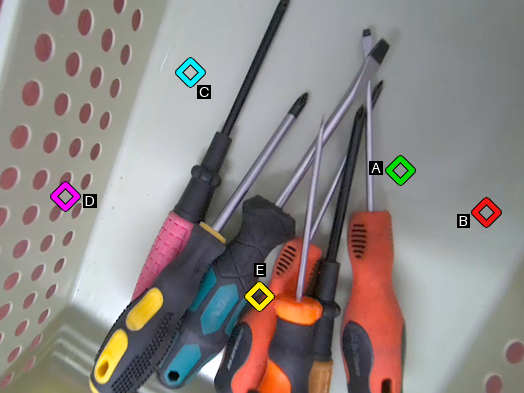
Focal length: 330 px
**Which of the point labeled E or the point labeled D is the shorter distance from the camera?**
The point labeled D, I think.

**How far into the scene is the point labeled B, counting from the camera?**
Maybe 16.5 cm.

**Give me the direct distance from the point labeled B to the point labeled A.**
My estimate is 3.9 cm.

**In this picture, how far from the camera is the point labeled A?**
The point labeled A sits about 16.5 cm away.

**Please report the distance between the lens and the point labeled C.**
16.6 cm, roughly.

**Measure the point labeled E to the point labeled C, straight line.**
Roughly 11.1 cm.

